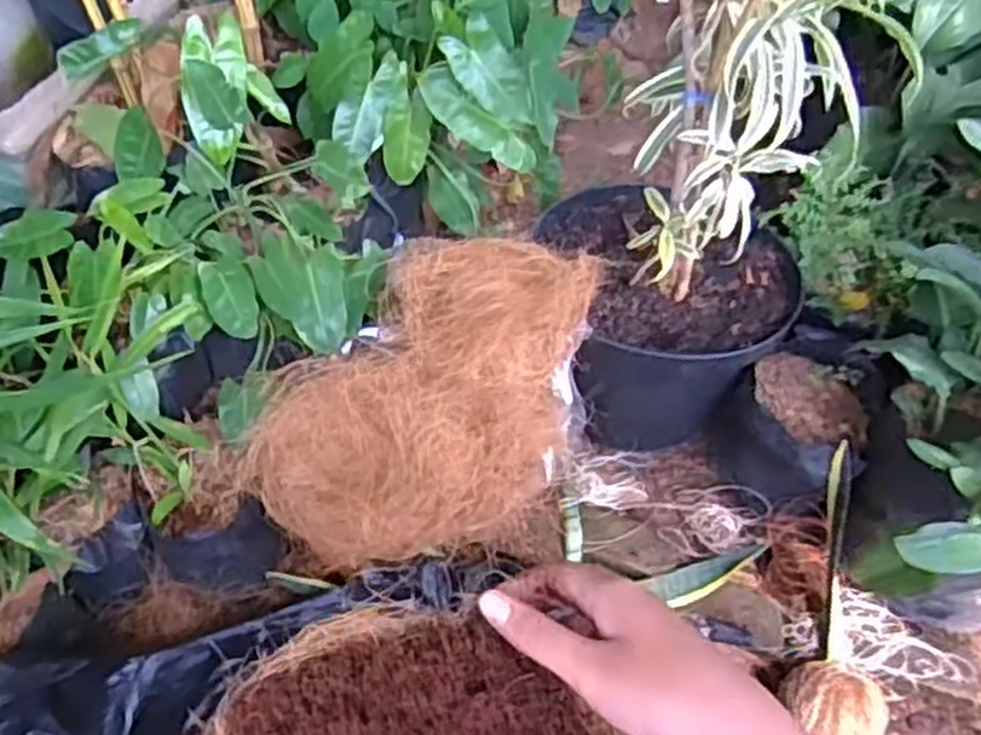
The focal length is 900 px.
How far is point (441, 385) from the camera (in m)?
0.750
